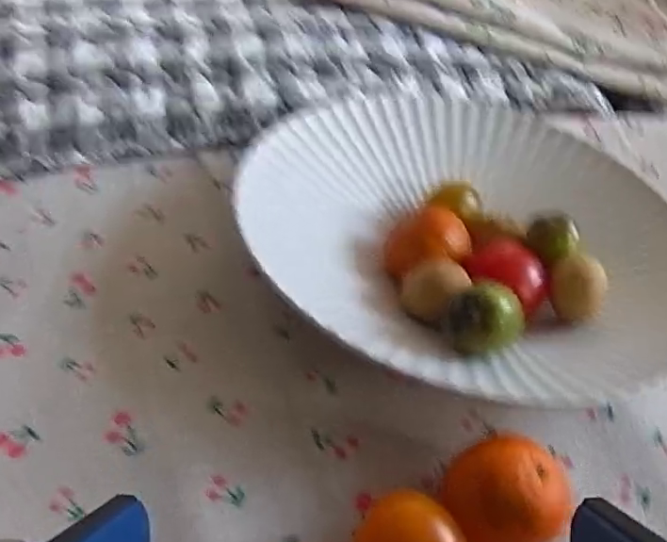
Operator: What distance separates the spot at (188, 95) from the camera? Give it in cm. Leave out the unit.
Robot: 37.4
Operator: Range to the spot at (60, 329)? Give it in cm. Leave out the unit.
Robot: 27.2
Operator: How far apart are the spot at (517, 71) and the spot at (125, 314) in real space, point to point? Give it in cm. Leave out the unit.
Robot: 30.9
Operator: Relative to the camera, is the spot at (517, 71) nearer than the spot at (608, 275)? Write 1 for yes and 0 for no.
Robot: 0
Operator: What depth would a depth sensor at the camera report for the spot at (259, 284)? Give it in cm. Leave out the unit.
Robot: 30.5
Operator: how far is it the spot at (495, 351) to the spot at (188, 95)
Give it in cm. Leave out the unit.
Robot: 22.3
Operator: In this image, is the spot at (125, 314) over 50 centimeters away from the camera? Write 1 for yes and 0 for no.
Robot: 0
